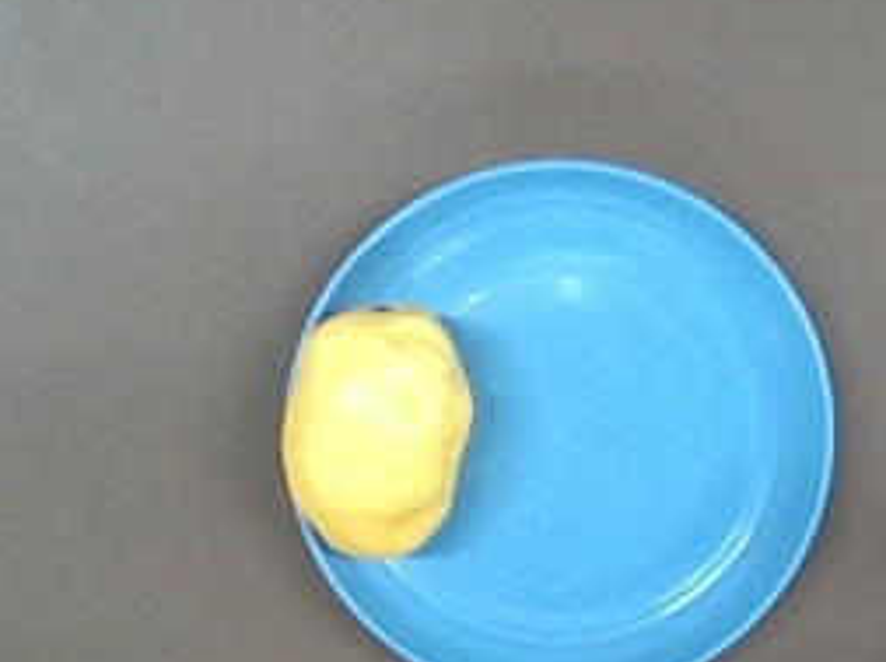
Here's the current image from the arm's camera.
**Question:** How much does the potato measure along its longest side (inches)?
**Answer:** 3.4

**Question:** Width across the potato, please. Measure in inches.
**Answer:** 2.4

**Question:** How far is the potato from me, looking through this camera (inches)?
**Answer:** 17.8

